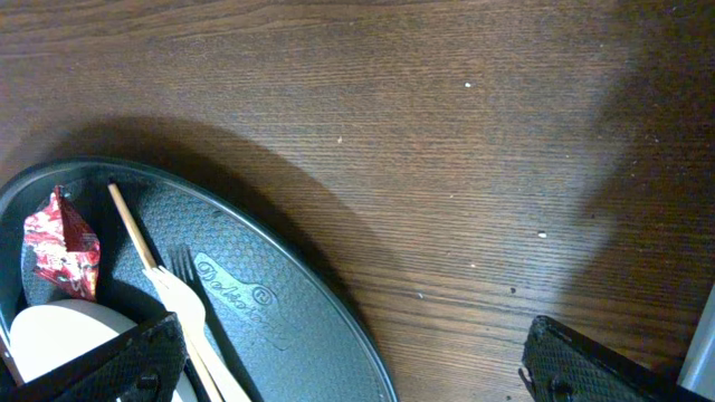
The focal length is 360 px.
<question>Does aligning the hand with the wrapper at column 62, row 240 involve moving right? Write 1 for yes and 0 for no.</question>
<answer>0</answer>
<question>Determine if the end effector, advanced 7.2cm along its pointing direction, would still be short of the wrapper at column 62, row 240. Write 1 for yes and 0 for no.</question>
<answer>1</answer>
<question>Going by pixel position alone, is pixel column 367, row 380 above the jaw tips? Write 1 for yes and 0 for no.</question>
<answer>0</answer>
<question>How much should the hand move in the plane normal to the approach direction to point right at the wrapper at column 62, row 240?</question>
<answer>left: 20.7cm, down: 6.0cm</answer>
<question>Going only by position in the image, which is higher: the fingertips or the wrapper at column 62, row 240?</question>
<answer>the wrapper at column 62, row 240</answer>
